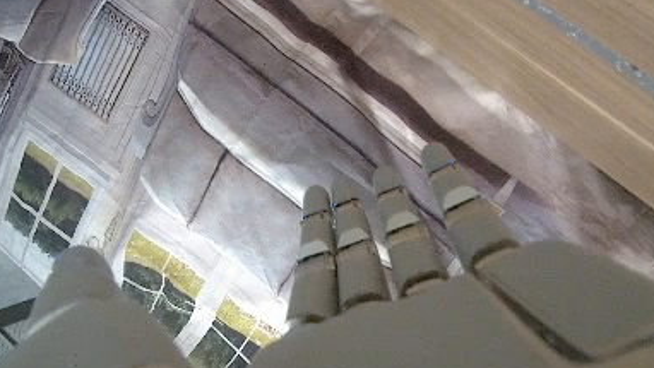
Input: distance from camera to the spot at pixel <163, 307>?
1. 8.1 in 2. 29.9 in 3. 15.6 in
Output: 2.
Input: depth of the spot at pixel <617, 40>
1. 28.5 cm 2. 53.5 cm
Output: 1.
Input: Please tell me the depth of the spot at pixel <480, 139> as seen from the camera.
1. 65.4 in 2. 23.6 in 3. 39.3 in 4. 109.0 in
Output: 2.
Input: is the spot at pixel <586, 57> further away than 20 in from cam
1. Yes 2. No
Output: 2.
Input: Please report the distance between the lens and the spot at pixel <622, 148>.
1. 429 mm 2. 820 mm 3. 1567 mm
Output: 1.
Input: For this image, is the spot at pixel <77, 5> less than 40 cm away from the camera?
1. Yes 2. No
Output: 2.
